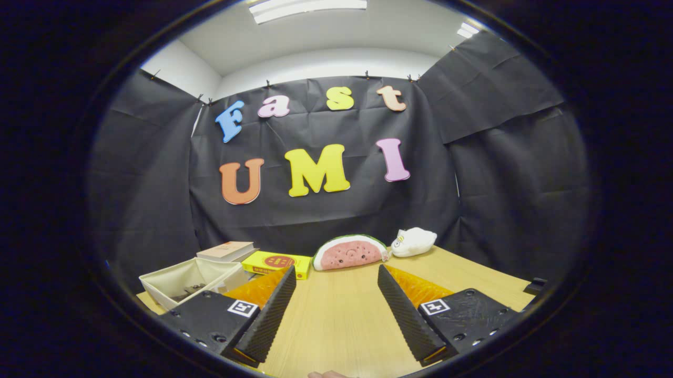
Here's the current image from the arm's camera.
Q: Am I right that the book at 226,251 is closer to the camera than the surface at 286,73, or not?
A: Yes
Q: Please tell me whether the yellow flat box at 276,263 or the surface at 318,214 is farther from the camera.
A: The surface at 318,214
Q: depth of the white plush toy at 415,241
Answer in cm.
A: 60.1 cm
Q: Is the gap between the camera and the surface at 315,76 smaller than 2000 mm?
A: Yes
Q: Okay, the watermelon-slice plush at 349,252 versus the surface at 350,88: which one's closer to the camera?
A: The watermelon-slice plush at 349,252
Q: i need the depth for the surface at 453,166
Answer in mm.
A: 917 mm
